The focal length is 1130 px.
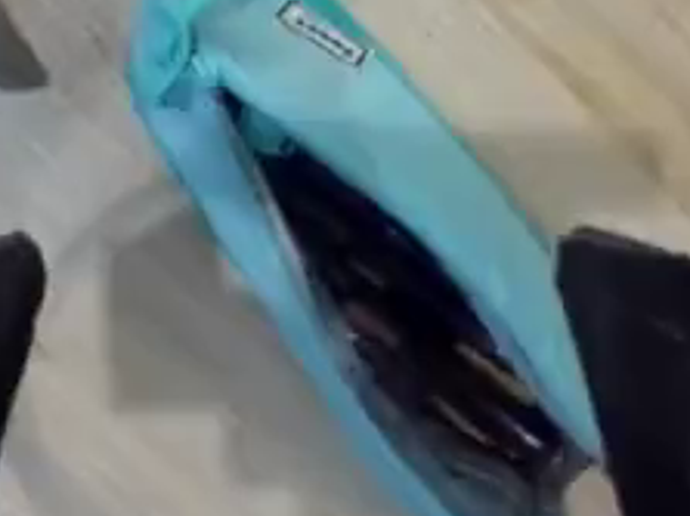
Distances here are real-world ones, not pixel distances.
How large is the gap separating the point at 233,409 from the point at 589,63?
0.619 feet

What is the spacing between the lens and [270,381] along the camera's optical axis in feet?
1.423

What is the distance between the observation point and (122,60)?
41.4 centimetres

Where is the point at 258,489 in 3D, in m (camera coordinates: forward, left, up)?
(0.438, 0.034, -0.088)

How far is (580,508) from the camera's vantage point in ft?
1.478

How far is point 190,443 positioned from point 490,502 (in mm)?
119

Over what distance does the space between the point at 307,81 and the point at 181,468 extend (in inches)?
6.69

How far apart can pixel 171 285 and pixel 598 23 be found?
19.0 cm

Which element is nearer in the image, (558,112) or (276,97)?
(276,97)

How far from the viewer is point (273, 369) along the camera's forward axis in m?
0.433

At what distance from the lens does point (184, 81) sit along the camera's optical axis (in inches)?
12.67

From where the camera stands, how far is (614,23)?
1.410 ft

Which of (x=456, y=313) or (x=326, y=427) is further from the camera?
(x=326, y=427)

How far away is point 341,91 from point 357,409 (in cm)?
9.9

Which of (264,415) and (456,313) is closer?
(456,313)

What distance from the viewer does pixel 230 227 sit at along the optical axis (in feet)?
1.121

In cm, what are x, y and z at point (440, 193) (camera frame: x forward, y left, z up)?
(35.0, -2.9, 2.0)

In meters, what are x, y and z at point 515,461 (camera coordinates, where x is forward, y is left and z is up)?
(0.409, -0.059, -0.072)

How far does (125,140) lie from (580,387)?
0.187 m

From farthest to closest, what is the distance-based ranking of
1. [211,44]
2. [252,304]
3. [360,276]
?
[252,304] → [360,276] → [211,44]

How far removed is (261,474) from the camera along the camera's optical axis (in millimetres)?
438

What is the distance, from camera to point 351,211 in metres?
0.398

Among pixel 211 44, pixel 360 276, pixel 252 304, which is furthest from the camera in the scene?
pixel 252 304
